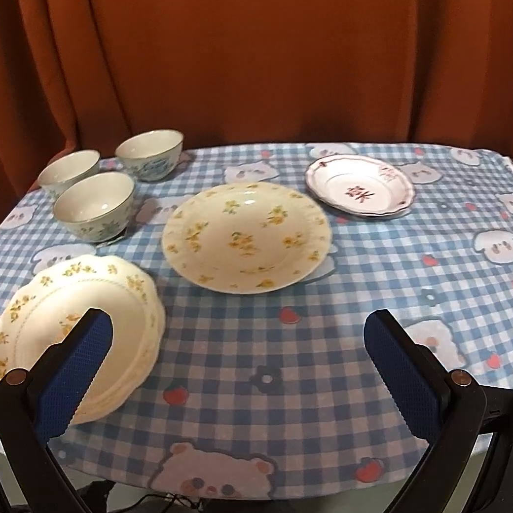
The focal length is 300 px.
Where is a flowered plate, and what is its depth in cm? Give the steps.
Position in the image: (235, 238)
Endpoints: (162, 243), (330, 233)
Size in pixels = √((330 - 162)² + (243 - 233)²) = 168 px
True size ≈ 20.4 cm
Distance = focal length · true size / size in pixels = 300 · 20.4 / 168 = 36.4 cm
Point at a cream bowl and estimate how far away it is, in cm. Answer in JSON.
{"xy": [90, 206], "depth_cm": 43.3}
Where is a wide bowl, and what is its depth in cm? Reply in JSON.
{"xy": [62, 173], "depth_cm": 52.1}
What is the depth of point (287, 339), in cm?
28.8
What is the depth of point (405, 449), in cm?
18.0
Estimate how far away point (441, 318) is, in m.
0.28
